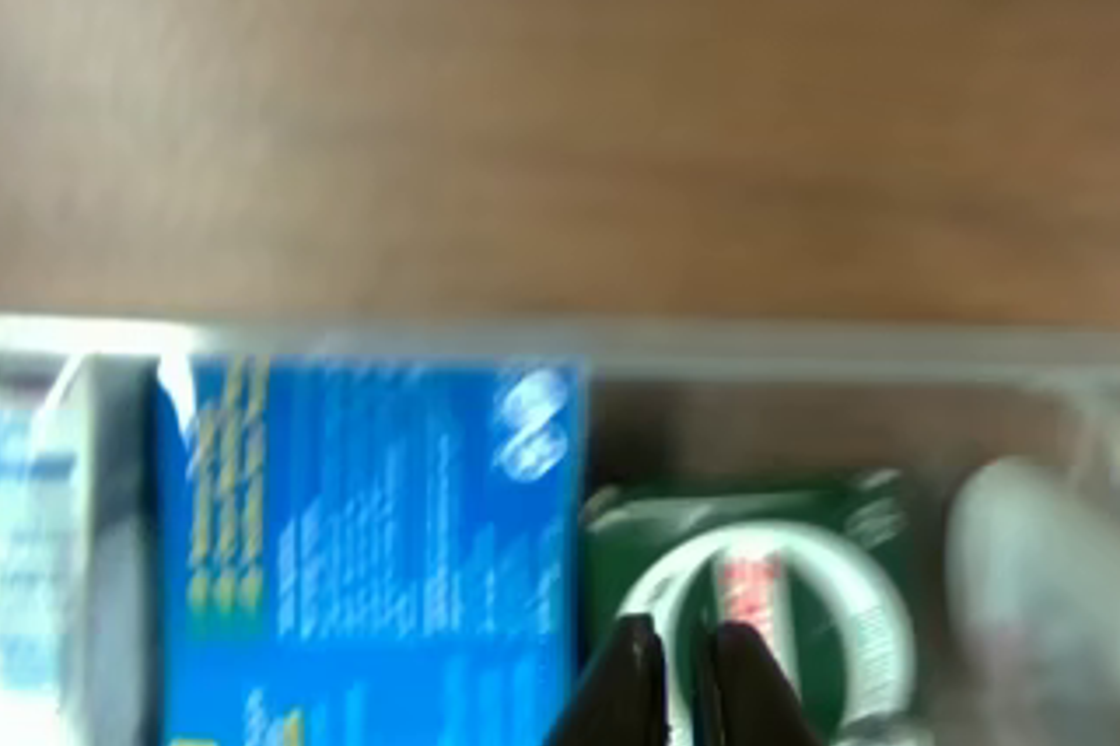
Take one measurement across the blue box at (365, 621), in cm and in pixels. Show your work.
True span ≈ 7.6 cm
Edges: (162, 621), (568, 621)
Span in pixels = 568 - 162 = 406 px
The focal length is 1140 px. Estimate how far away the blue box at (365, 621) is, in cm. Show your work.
Depth = focal length × true span / span in pixels = 1140 × 7.6 / 406 = 21.3 cm
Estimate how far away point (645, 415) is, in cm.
24.5
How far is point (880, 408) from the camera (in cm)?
24.3
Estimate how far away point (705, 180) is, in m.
0.244
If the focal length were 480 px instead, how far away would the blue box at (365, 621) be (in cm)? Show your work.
Depth = focal length × true span / span in pixels = 480 × 7.6 / 406 = 9.0 cm
